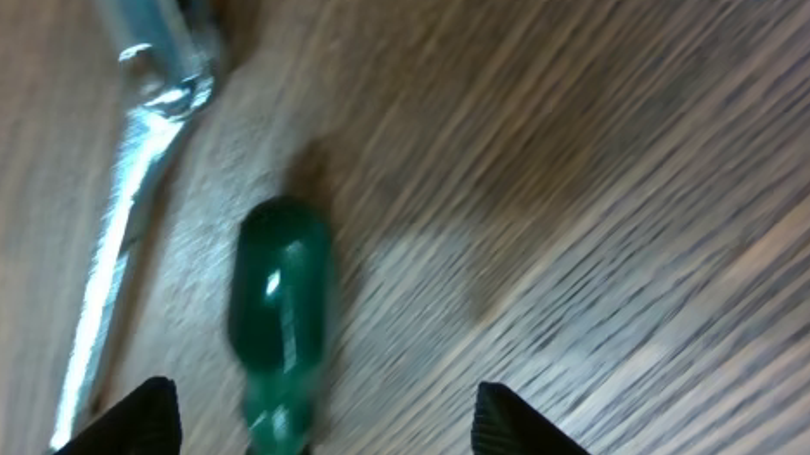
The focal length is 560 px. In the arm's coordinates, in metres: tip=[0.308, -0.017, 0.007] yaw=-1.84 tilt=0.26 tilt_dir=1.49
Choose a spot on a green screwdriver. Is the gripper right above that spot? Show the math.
Green screwdriver: pixel (282, 282)
Spot straight below the gripper: (353, 324)
Offset right in the picture ~ -0.008 m
Offset up in the picture ~ 0.019 m
Picture right, in the arm's axes = (cos(yaw), sin(yaw)) = (cos(-1.84), sin(-1.84)) = (-0.266, -0.964)
Picture up, in the arm's axes = (-sin(yaw), cos(yaw)) = (0.964, -0.266)
Move = offset right * picture right + offset up * picture up = -0.008 * (-0.266, -0.964) + 0.019 * (0.964, -0.266) = (0.020, 0.003) m
Target = tip + move = (0.308, -0.017) + (0.020, 0.003) = (0.328, -0.014) m
Distance to move = sqrt(0.020**2 + 0.003**2) = 0.02022 m
Lined up (within 0.02 m)? 0.02022 >= 0.02, so no
